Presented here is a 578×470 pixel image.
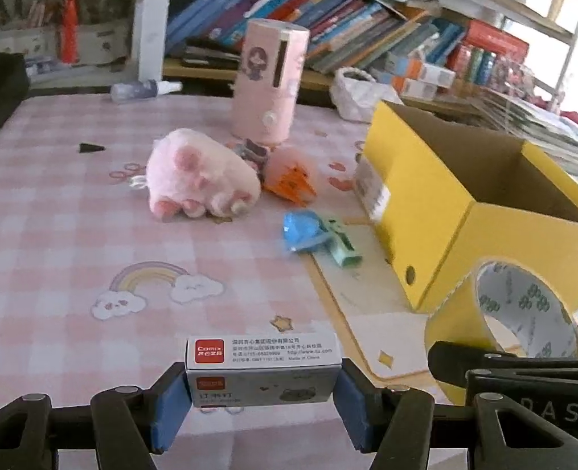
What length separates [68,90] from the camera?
641mm

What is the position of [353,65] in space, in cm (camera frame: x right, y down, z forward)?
(13.5, -35.0, 82.4)

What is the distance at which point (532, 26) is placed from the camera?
870 mm

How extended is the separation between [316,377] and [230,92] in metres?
0.680

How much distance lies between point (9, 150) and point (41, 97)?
0.200 metres

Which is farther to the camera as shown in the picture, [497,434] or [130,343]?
[130,343]

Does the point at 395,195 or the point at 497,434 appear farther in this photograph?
the point at 395,195

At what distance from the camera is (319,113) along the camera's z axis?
2.394 ft

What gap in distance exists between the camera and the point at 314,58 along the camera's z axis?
80.2 cm

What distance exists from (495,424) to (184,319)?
0.256 m

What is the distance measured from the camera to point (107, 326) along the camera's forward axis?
0.914ft

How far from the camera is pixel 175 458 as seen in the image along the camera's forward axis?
0.225 meters

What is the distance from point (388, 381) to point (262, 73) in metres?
0.396

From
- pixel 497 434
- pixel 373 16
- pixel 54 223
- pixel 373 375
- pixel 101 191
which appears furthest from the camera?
pixel 373 16

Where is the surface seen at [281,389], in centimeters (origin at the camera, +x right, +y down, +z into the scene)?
(-0.2, 4.9, 13.1)

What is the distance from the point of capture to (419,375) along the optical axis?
30.4 cm

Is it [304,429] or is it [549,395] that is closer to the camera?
[549,395]

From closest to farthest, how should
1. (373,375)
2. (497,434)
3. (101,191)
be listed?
(497,434) < (373,375) < (101,191)

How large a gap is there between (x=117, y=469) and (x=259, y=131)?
52.9 cm

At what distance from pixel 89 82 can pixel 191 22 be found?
215 mm

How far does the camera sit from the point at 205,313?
0.310 m

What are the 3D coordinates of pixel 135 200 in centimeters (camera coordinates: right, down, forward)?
(-15.3, -3.6, 40.7)

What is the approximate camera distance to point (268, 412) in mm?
254
